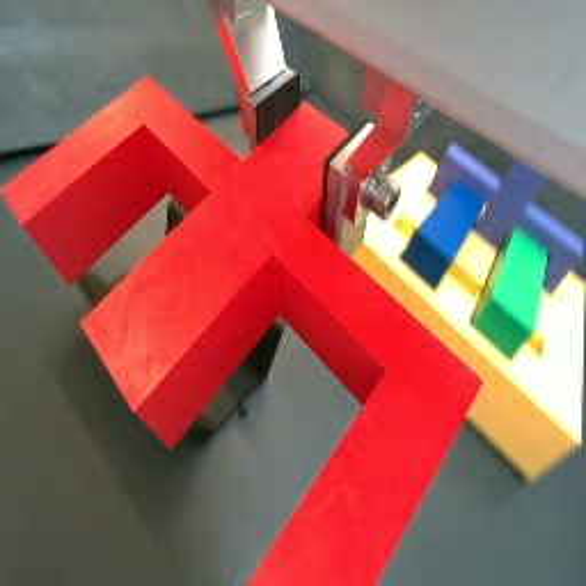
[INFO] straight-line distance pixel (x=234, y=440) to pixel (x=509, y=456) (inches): 9.2
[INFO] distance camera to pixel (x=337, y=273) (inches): 4.5
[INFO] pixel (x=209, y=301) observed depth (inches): 4.4
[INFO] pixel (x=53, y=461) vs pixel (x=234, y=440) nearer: pixel (x=53, y=461)
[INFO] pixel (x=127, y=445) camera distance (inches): 8.5
